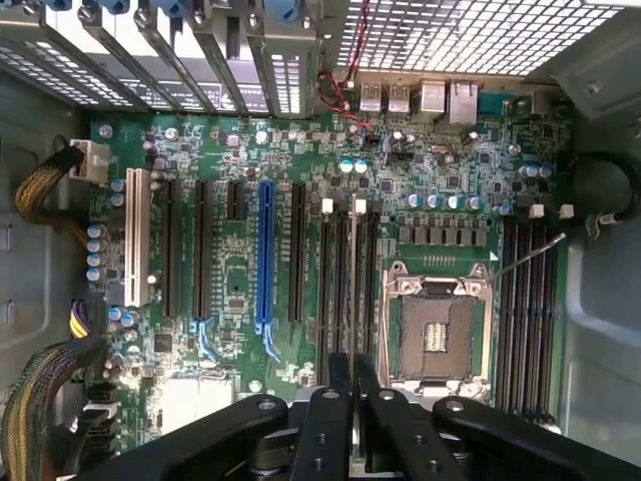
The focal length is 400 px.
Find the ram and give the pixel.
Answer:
(353, 290)

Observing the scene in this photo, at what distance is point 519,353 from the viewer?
26.9cm

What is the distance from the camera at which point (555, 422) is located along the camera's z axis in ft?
0.867

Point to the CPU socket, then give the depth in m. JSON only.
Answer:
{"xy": [436, 336], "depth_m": 0.267}

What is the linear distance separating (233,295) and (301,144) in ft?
0.358

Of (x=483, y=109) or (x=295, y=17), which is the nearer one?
(x=295, y=17)

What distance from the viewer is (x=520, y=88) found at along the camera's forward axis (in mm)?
241

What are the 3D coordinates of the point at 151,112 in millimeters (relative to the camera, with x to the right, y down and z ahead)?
(-109, -86, 255)

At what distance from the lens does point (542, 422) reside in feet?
0.855

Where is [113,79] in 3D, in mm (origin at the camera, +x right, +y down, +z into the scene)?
(-105, -84, 199)

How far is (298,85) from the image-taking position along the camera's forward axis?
19.9cm

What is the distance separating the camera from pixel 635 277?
0.220 metres

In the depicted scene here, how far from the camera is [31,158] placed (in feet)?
0.694

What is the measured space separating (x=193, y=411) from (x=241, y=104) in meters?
0.198

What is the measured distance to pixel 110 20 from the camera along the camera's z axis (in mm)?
147

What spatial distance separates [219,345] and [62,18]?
0.634ft

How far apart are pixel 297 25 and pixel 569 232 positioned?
0.229 meters

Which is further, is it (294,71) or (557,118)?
(557,118)

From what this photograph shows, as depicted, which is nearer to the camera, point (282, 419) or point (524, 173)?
point (282, 419)
